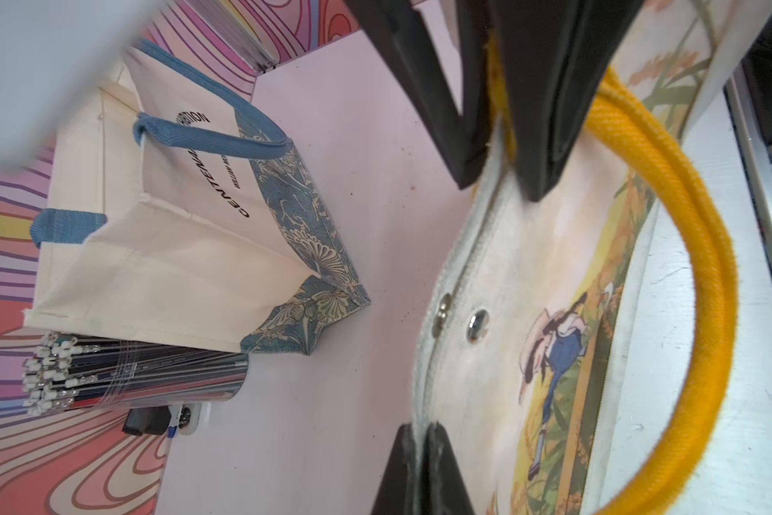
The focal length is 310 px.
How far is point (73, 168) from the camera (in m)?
0.282
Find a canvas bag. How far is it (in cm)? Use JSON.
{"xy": [185, 234], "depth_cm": 21.1}
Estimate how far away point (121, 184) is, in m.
0.307
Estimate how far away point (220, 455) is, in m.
0.419
